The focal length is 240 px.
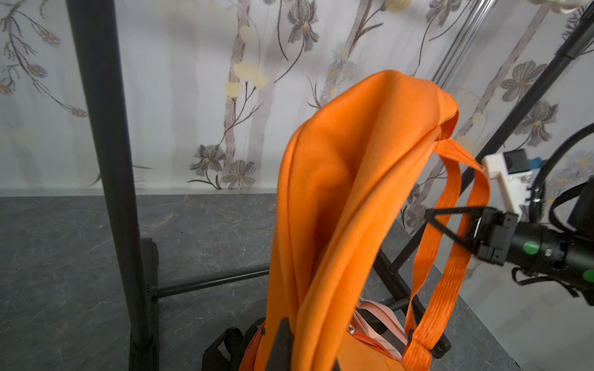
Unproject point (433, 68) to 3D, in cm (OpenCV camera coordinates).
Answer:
(44.6, -35.6, 79.3)

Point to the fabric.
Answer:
(345, 188)

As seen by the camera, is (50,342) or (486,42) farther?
(486,42)

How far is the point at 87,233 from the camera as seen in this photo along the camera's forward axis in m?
0.488

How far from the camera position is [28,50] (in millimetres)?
434

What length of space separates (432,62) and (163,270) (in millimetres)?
917

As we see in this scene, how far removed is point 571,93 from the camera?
1.790 ft

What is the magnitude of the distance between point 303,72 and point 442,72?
47.4 centimetres

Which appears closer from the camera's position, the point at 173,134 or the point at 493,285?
the point at 173,134

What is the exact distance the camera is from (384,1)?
617 millimetres

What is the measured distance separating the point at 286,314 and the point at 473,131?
0.854 meters

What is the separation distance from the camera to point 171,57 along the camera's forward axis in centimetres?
52.4

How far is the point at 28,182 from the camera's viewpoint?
20.92 inches

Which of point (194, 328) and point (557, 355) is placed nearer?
point (194, 328)

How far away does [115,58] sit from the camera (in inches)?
5.98

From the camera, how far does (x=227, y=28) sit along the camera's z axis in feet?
1.742

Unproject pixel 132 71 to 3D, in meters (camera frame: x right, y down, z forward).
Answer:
(-0.333, -0.216, 0.512)

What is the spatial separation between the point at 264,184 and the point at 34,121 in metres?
0.517
